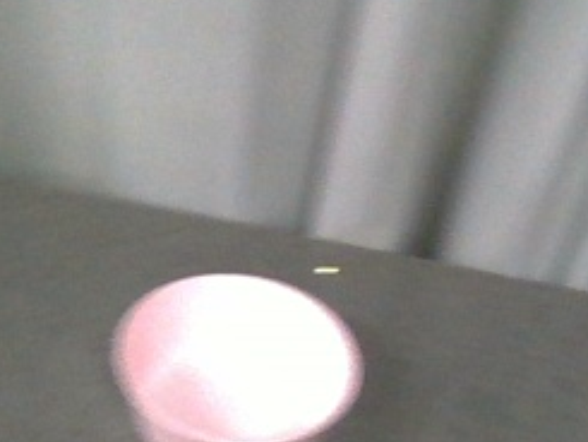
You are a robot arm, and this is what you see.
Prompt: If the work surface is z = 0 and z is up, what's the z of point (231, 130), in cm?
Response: 6.7 cm.

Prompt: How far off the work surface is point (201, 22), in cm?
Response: 13.7 cm.

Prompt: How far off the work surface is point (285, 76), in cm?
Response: 11.3 cm.

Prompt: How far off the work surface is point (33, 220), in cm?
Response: 0.0 cm.

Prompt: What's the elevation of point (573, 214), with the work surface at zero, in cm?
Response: 5.4 cm.

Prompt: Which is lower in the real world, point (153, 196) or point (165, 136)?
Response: Point (153, 196).

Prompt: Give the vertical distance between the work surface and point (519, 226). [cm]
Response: 4.3 cm.

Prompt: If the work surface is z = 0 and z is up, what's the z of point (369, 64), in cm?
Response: 13.6 cm.

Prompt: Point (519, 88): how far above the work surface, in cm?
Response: 13.4 cm.

